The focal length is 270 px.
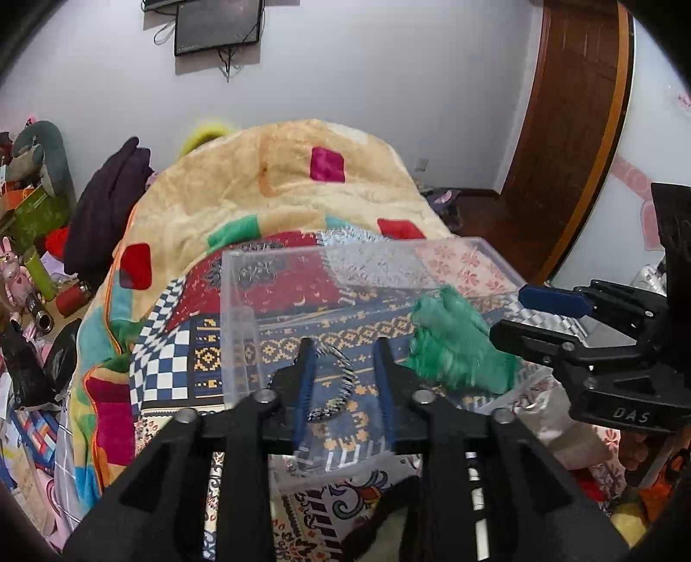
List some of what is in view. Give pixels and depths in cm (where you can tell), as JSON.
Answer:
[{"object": "patterned bed", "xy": [268, 186], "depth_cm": 51.9}, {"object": "striped hair tie", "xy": [347, 381]}]

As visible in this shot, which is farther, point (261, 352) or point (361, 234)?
point (361, 234)

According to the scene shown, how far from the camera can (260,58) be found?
2.889 feet

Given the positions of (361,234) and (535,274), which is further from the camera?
(535,274)

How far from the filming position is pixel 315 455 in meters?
0.15

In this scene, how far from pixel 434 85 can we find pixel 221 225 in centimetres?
152.4

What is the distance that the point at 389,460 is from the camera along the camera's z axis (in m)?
0.15

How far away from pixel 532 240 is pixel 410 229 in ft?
5.63

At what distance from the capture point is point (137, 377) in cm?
17.8

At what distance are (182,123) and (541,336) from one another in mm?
1479

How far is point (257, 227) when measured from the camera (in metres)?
0.41

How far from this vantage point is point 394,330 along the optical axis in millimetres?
245

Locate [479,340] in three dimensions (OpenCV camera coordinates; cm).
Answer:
(10.6, 4.9, 18.9)

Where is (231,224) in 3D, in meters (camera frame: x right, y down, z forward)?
(-0.198, -0.095, 0.424)

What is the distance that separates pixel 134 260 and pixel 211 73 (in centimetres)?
106.2

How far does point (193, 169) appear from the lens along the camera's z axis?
0.50 metres

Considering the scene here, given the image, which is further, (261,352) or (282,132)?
(282,132)

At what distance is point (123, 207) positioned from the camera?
17.51 inches
